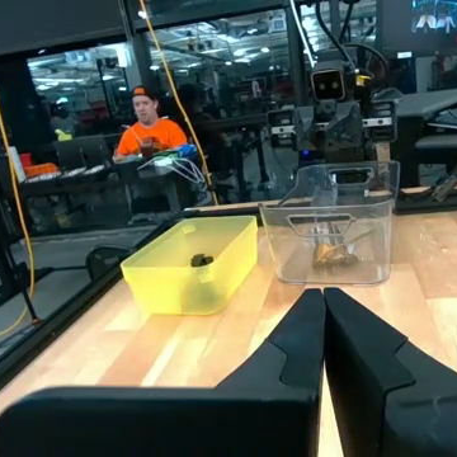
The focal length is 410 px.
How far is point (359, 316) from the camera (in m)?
0.085
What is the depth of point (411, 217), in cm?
71.4
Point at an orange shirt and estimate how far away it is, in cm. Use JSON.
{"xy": [144, 140], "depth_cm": 267.7}
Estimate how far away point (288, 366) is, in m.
0.064
